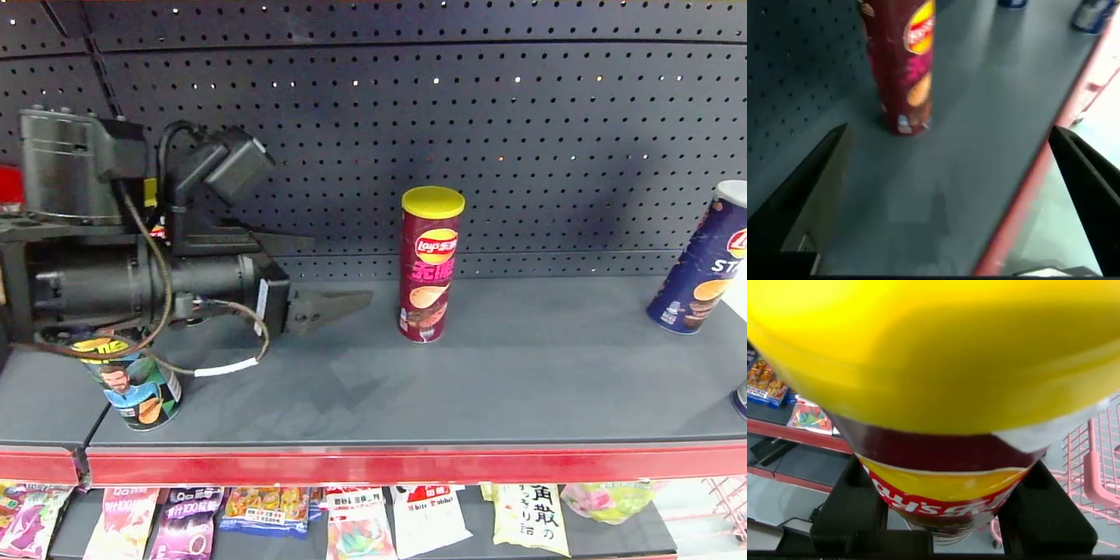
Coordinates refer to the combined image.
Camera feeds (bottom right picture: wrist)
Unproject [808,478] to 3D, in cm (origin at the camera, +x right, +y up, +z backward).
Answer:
(-51.2, -23.7, -100.1)

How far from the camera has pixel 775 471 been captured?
100.6 centimetres

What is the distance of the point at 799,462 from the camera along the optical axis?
102.6 cm

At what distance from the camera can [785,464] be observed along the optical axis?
3.344 feet

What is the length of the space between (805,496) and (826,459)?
0.184m

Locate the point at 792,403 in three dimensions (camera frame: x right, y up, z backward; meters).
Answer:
(-0.396, 0.044, -0.686)

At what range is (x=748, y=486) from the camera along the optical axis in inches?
40.79

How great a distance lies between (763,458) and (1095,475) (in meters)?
1.112

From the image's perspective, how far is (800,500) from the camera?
3.383 feet

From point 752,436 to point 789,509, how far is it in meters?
0.353

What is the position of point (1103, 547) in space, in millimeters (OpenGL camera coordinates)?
(652, -489, -1018)

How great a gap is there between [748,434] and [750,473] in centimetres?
17.0

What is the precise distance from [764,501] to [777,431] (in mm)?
545

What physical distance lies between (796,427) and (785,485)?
537 millimetres

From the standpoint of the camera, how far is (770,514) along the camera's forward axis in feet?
3.302

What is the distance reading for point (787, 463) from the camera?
1021 mm

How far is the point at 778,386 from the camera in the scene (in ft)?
2.257

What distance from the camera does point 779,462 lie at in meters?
1.022
